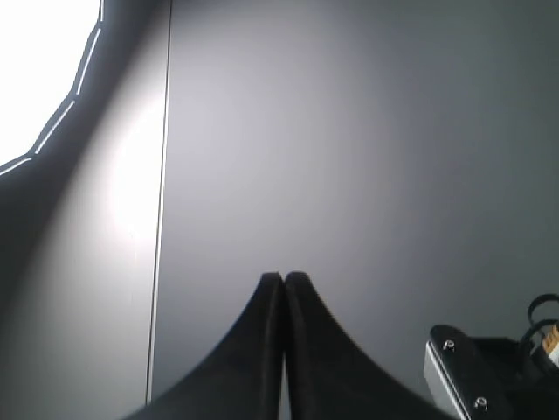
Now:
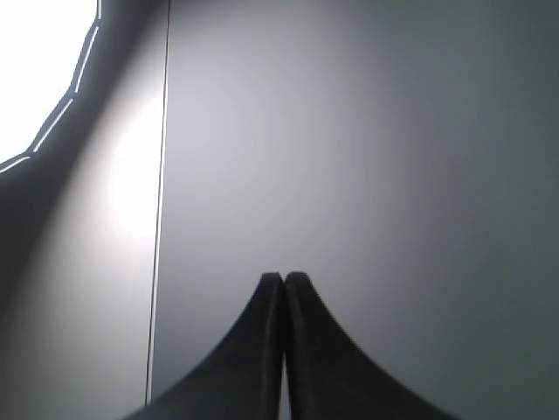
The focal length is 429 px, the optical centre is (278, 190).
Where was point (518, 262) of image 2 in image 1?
[520, 264]
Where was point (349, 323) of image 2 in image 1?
[350, 325]
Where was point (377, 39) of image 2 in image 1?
[379, 41]
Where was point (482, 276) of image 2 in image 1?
[484, 278]
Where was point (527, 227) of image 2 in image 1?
[530, 230]
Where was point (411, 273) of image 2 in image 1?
[413, 275]
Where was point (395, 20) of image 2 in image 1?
[396, 22]
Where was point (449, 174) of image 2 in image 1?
[451, 176]
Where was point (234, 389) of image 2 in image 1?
on the gripper
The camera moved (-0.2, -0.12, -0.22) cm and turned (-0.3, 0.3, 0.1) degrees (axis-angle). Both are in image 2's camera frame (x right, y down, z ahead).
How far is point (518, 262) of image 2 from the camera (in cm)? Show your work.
In image 1: (520, 264)
Lens distortion: small
Without the rotation = (520, 264) rotated by (0.3, -0.3, -0.1) degrees = (517, 261)
Shift in x = 517 - 518 = -1 px, too small to triangulate
Depth by eye ≈ 84.9 cm
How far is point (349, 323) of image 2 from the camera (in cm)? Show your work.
In image 1: (350, 325)
Lens distortion: small
Without the rotation = (350, 325) rotated by (0.3, -0.3, -0.1) degrees = (348, 322)
Shift in x = 348 - 349 = -1 px, too small to triangulate
Depth by eye ≈ 88.4 cm
